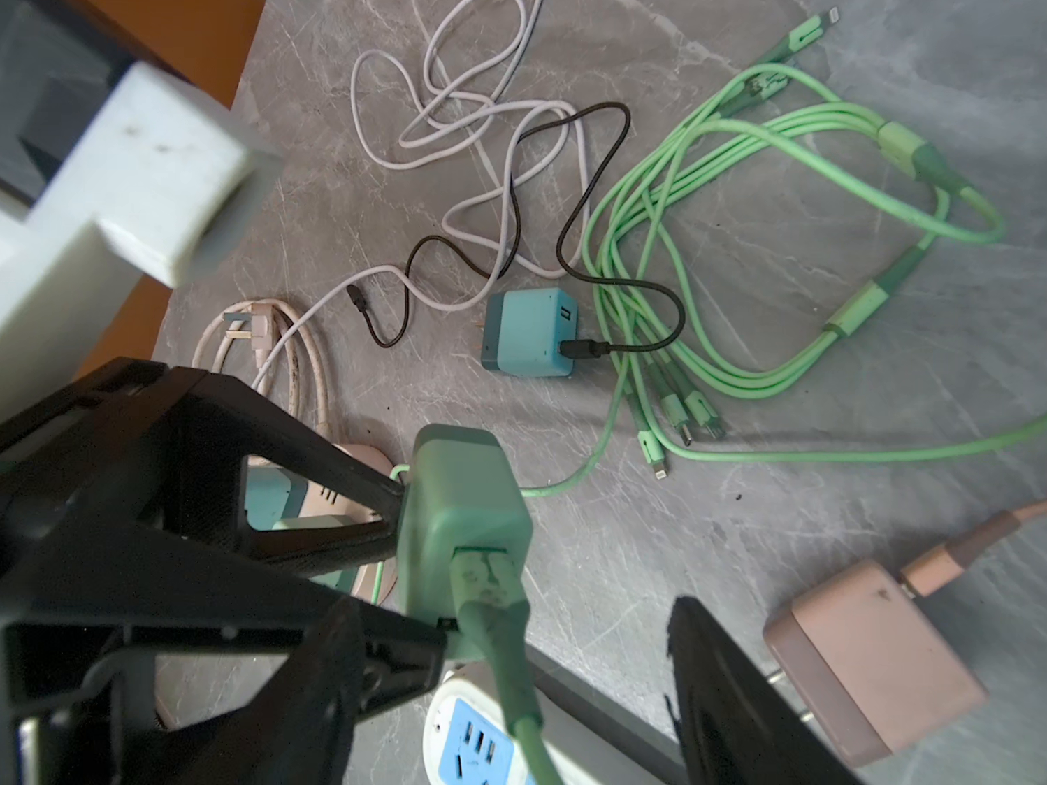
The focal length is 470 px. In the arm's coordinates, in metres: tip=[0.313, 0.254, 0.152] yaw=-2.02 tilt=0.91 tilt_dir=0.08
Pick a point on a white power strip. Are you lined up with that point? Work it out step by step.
White power strip: at (467, 742)
Spot straight below the gripper: (509, 620)
Error right in the picture ≈ -0.094 m
Error up in the picture ≈ -0.076 m
Picture right, in the arm's axes = (cos(yaw), sin(yaw)) = (cos(-2.02), sin(-2.02)) = (-0.434, -0.901)
Picture up, in the arm's axes = (-sin(yaw), cos(yaw)) = (0.901, -0.434)
Move = error right × picture right + error up × picture up = -0.094 × (-0.434, -0.901) + (-0.076) × (0.901, -0.434) = (-0.028, 0.118) m
Goal = tip + move = (0.313, 0.254) + (-0.028, 0.118) = (0.285, 0.372) m
Length of the move = √((-0.028)² + 0.118²) = 0.121 m
Lined up (within 0.02 m)? 0.121 ≥ 0.02, so no
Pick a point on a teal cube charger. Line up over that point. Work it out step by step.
Teal cube charger: at (532, 317)
Spot straight below the gripper: (509, 620)
Error right in the picture ≈ -0.056 m (measured parallel to the ground, though from here the point appears right of the landing spot)
Error up in the picture ≈ 0.104 m
Picture right, in the arm's axes = (cos(yaw), sin(yaw)) = (cos(-2.02), sin(-2.02)) = (-0.434, -0.901)
Picture up, in the arm's axes = (-sin(yaw), cos(yaw)) = (0.901, -0.434)
Move = error right × picture right + error up × picture up = -0.056 × (-0.434, -0.901) + 0.104 × (0.901, -0.434) = (0.118, 0.005) m
Goal = tip + move = (0.313, 0.254) + (0.118, 0.005) = (0.431, 0.259) m
Length of the move = √(0.118² + 0.005²) = 0.118 m
Already lined up (within 0.02 m)? 0.118 ≥ 0.02, so no
